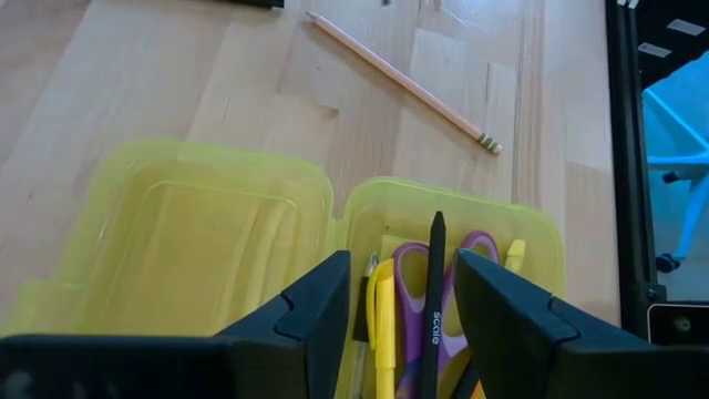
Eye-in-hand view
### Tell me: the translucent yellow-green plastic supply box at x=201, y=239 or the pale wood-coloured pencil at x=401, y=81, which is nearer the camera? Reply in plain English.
The translucent yellow-green plastic supply box is nearer.

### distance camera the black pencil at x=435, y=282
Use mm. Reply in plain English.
Estimated at 223 mm.

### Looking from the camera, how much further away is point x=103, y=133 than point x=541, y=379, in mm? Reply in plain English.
I'd say 170 mm.

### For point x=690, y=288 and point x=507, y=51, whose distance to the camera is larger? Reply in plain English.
Point x=690, y=288, I'd say.

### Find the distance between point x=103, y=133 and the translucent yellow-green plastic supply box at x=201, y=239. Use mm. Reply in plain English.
Estimated: 96 mm.

